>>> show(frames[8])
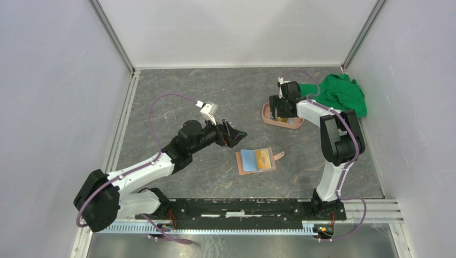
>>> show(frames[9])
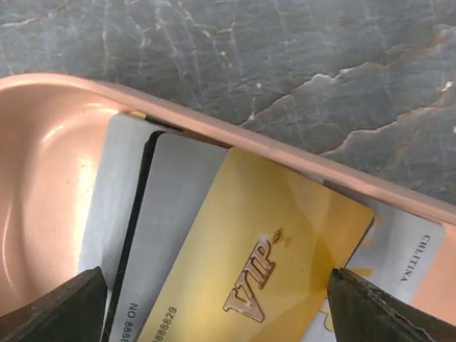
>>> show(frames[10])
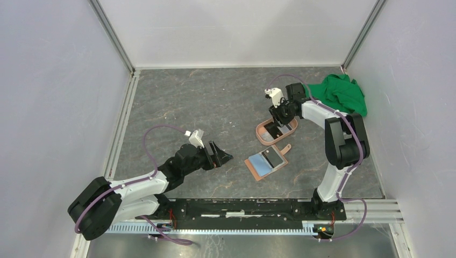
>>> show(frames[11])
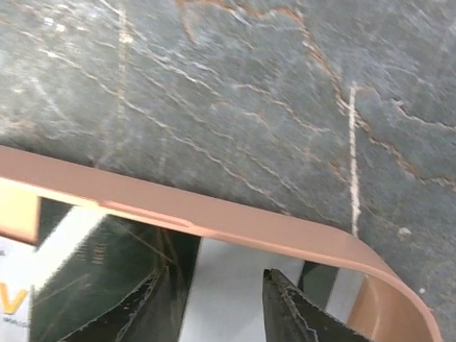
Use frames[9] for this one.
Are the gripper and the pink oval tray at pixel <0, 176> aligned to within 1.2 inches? no
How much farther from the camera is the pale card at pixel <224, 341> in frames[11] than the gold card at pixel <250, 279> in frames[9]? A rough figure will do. 1 inch
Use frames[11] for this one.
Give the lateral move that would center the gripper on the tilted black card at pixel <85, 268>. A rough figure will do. 2 inches to the left
